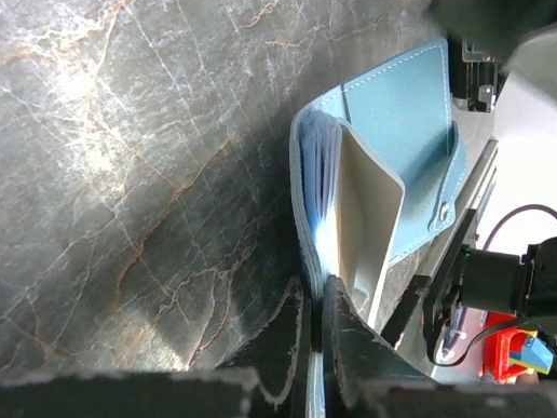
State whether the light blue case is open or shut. The light blue case is open.
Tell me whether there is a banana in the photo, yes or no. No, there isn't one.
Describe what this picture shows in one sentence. A gripper's dark fingers reach toward a light blue wallet-like case on a grey marbled surface, with black equipment and a red object off to the right.
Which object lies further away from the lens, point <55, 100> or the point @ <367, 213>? In terms of distance to the camera, between point <55, 100> and the point @ <367, 213> the larger belongs to the point @ <367, 213>.
